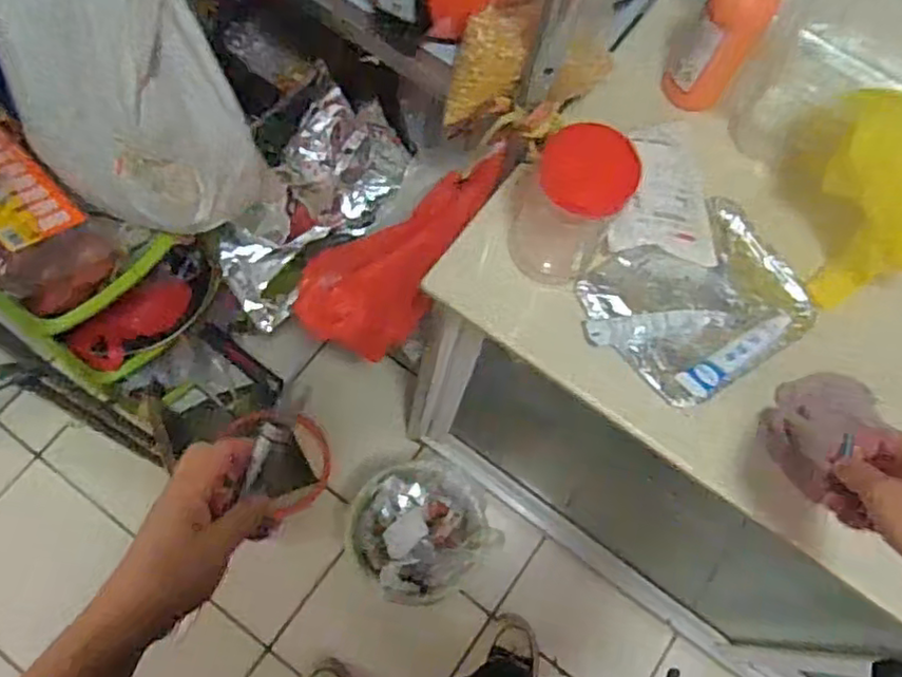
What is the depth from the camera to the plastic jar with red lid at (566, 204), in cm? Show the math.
Edges: (616, 130), (522, 273)
True size across the view ≈ 16.2 cm
Apparent size = sqrt((616 - 522)^2 + (273 - 130)^2) = 171 px
Focal length ≈ 700 px
Depth = focal length * true size / apparent size = 700 * 16.2 / 171 = 66.3 cm
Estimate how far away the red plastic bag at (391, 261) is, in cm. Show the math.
Edges: (294, 305), (509, 170)
True size across the view ≈ 33.2 cm
Apparent size = sqrt((509 - 294)^2 + (305 - 170)^2) = 254 px
Depth = focal length * true size / apparent size = 700 * 33.2 / 254 = 91.5 cm
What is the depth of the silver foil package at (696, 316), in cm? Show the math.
Edges: (586, 340), (752, 227)
True size across the view ≈ 20.5 cm
Apparent size = sqrt((752 - 586)^2 + (340 - 227)^2) = 201 px
Depth = focal length * true size / apparent size = 700 * 20.5 / 201 = 71.4 cm
